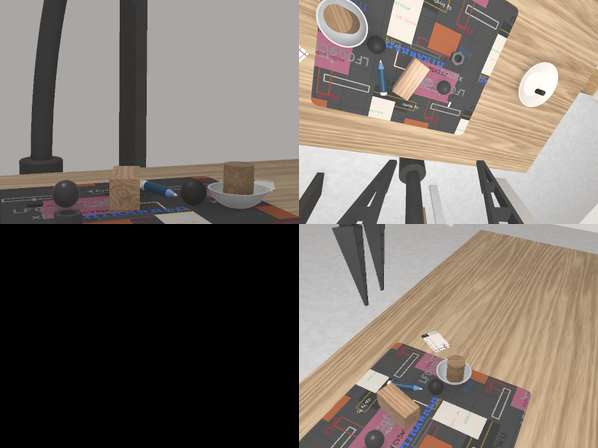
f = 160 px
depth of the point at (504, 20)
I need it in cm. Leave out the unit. 41.2
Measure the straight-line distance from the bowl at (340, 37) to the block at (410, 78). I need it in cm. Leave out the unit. 16.8
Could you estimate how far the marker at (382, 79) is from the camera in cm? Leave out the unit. 37.8
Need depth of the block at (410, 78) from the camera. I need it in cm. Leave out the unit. 36.6
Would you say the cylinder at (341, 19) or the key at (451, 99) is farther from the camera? key
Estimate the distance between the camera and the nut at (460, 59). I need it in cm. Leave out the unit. 41.4
